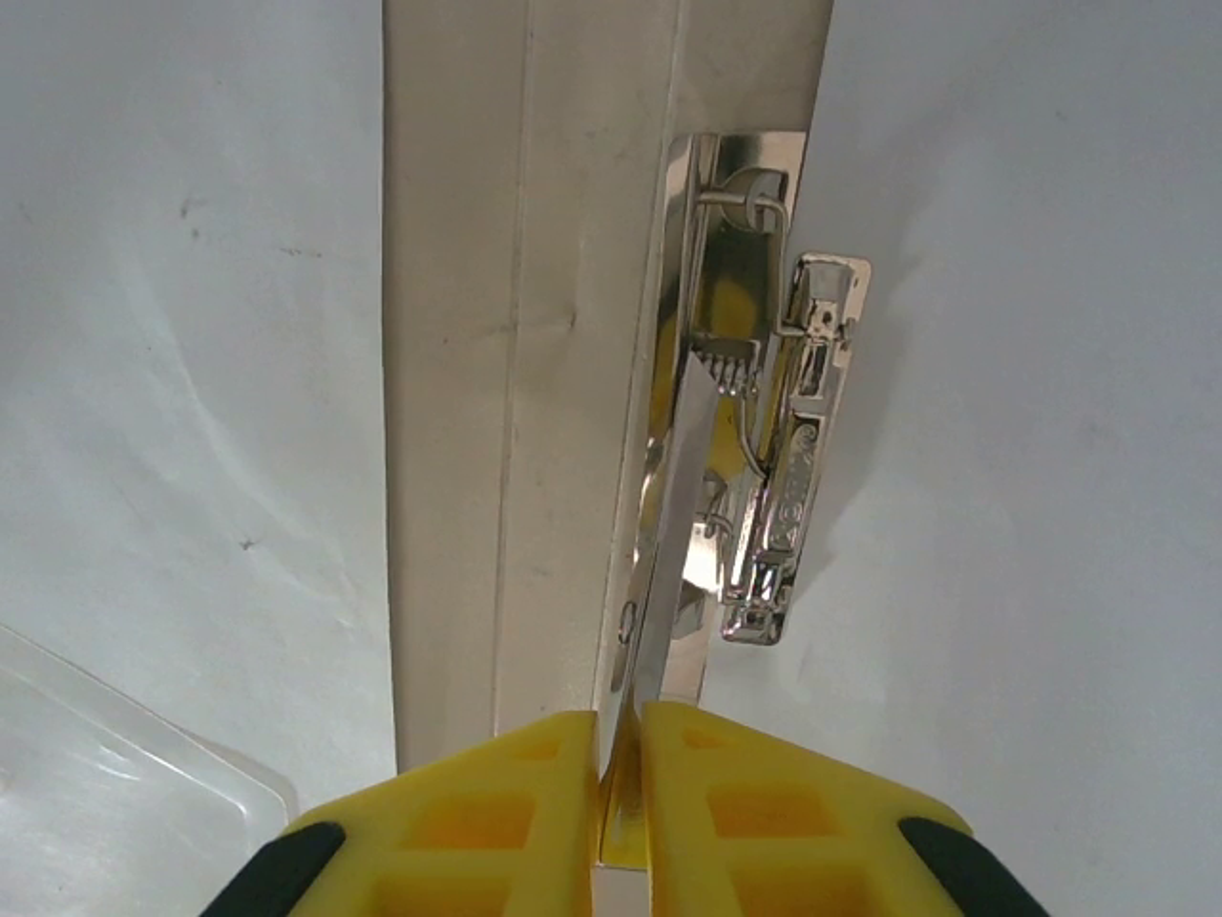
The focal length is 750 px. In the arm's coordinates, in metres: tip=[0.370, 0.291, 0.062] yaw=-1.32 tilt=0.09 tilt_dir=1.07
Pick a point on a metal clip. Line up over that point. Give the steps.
Metal clip: pixel (764, 461)
Spot straight below the gripper: (622, 741)
Error right in the picture ≈ 0.021 m
Error up in the picture ≈ 0.024 m
Picture right, in the arm's axes = (cos(yaw), sin(yaw)) = (cos(-1.32), sin(-1.32)) = (0.248, -0.969)
Picture up, in the arm's axes = (-sin(yaw), cos(yaw)) = (0.969, 0.248)
Move = error right · picture right + error up · picture up = 0.021 · (0.248, -0.969) + 0.024 · (0.969, 0.248) = (0.028, -0.014) m
New position = tip + move = (0.370, 0.291) + (0.028, -0.014) = (0.398, 0.277) m
Length of the move = √(0.028² + (-0.014)²) = 0.031 m
Lined up before moving (within 0.02 m)? 0.031 ≥ 0.02, so no
